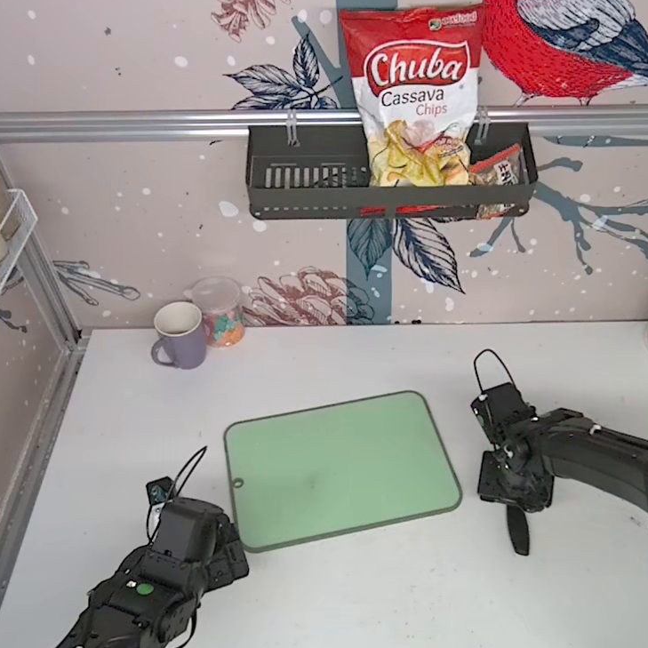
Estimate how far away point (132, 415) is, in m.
1.109
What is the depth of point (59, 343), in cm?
125.7
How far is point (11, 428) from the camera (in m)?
1.140
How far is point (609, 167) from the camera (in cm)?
105.0
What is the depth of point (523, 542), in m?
0.933
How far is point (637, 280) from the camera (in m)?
1.215
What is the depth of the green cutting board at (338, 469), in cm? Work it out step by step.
Real span ~ 35.6 cm
Edge pixels: (229, 490), (447, 448)
Span in pixels = sqrt((447 - 229)**2 + (490 - 448)**2) = 222 px
Focal length ~ 650 px
Depth = focal length * real span / span in pixels = 650 * 35.6 / 222 = 104.2 cm
